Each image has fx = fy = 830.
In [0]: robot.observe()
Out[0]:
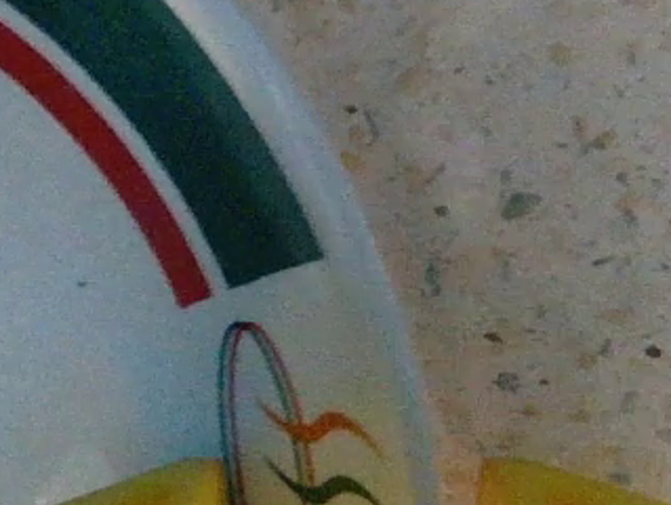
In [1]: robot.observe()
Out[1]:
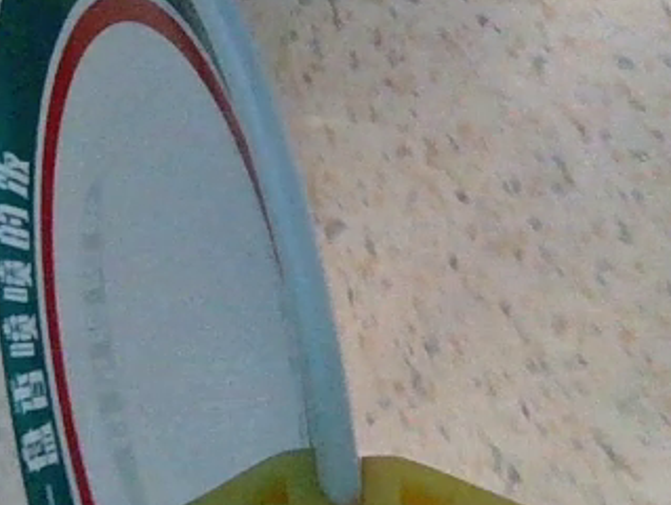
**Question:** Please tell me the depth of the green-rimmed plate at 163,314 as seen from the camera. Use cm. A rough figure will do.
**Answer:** I'd say 18 centimetres.

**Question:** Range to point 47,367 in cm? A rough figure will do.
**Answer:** Maybe 20 centimetres.

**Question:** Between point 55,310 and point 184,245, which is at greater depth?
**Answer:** Point 55,310 lies farther out.

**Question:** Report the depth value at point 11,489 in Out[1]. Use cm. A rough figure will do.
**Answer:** Somewhere near 24 centimetres.

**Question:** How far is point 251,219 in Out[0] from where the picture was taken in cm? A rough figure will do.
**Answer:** Roughly 9 centimetres.

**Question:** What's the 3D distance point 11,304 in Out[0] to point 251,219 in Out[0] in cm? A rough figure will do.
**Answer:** I'd say 4 centimetres.

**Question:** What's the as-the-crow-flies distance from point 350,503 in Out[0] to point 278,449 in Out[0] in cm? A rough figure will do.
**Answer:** About 1 centimetre, straight-line.

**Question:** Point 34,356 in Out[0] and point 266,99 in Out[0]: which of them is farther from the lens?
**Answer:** The farther one is point 34,356 in Out[0].

